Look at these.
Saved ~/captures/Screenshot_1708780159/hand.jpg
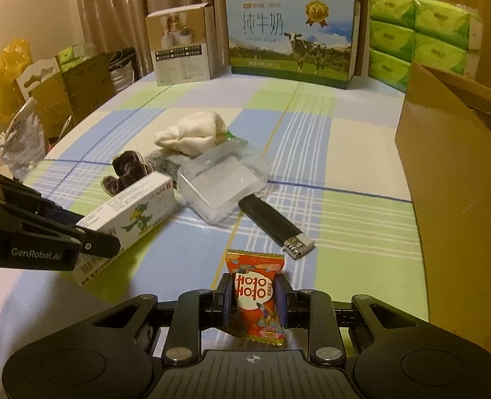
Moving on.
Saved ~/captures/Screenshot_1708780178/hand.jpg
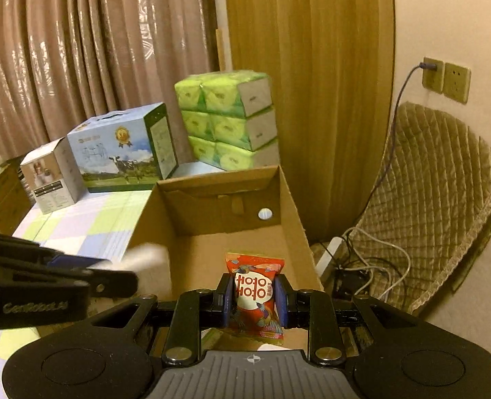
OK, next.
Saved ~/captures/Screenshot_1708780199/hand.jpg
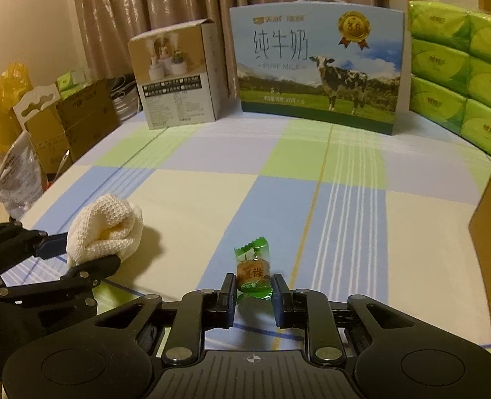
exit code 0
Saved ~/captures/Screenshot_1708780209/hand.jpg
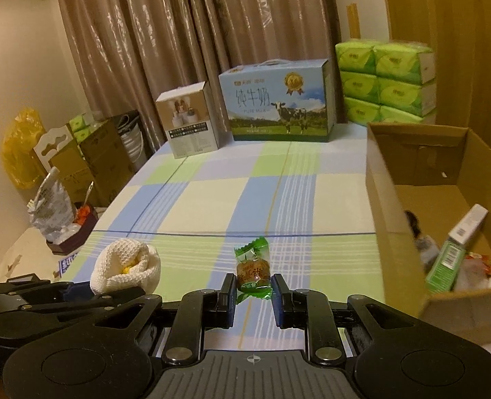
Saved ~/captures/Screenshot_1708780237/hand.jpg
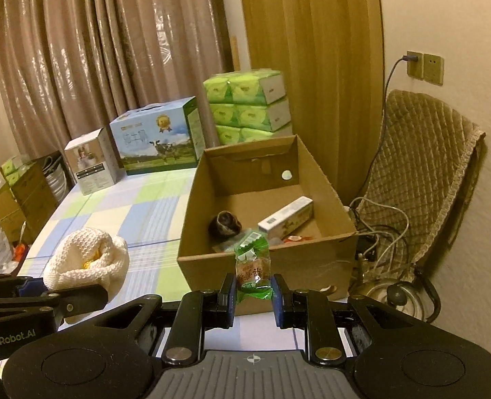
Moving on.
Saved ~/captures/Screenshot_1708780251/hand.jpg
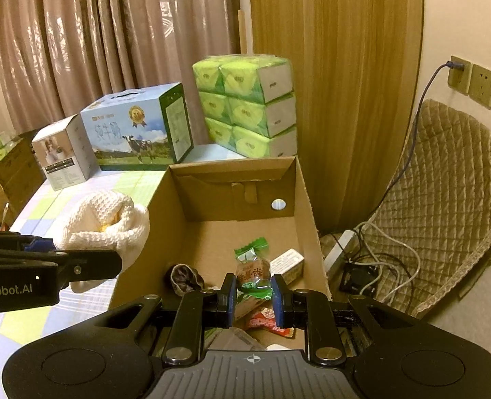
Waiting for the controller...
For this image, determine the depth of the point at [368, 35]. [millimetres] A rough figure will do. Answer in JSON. {"estimate_mm": 543}
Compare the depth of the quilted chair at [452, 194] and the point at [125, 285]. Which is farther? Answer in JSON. {"estimate": "quilted chair at [452, 194]"}
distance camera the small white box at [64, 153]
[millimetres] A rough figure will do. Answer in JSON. {"estimate_mm": 600}
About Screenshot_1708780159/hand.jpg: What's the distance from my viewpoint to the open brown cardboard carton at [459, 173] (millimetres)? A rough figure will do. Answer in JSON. {"estimate_mm": 140}
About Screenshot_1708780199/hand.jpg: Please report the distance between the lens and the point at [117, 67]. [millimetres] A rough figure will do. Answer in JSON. {"estimate_mm": 1419}
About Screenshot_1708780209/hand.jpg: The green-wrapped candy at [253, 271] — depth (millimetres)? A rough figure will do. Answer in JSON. {"estimate_mm": 141}
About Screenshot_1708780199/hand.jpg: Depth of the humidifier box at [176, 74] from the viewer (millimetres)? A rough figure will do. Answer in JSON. {"estimate_mm": 391}
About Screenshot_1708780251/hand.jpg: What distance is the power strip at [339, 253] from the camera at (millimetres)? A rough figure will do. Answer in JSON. {"estimate_mm": 694}
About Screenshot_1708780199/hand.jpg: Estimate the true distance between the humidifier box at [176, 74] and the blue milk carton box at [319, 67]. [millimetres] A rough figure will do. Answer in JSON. {"estimate_mm": 234}
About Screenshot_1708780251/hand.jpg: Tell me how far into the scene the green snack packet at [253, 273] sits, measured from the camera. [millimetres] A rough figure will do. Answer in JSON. {"estimate_mm": 141}
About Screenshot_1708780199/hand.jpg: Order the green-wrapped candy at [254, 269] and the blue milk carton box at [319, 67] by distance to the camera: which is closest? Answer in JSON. {"estimate": "green-wrapped candy"}
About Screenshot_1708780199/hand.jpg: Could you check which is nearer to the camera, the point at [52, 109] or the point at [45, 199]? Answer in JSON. {"estimate": "point at [45, 199]"}
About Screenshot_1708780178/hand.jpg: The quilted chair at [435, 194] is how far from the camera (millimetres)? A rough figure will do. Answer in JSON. {"estimate_mm": 504}
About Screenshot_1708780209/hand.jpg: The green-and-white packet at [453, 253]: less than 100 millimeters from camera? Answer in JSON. {"estimate": false}
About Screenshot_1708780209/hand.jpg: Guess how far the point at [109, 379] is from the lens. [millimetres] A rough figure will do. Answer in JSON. {"estimate_mm": 40}
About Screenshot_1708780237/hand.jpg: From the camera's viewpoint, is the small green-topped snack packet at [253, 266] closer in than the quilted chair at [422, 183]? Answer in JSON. {"estimate": true}
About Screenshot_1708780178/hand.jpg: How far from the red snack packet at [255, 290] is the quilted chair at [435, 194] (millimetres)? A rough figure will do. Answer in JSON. {"estimate_mm": 595}
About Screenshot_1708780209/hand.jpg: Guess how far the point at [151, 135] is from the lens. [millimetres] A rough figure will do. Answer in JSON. {"estimate_mm": 1708}
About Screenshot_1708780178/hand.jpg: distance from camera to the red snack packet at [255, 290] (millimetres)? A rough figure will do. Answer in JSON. {"estimate_mm": 133}
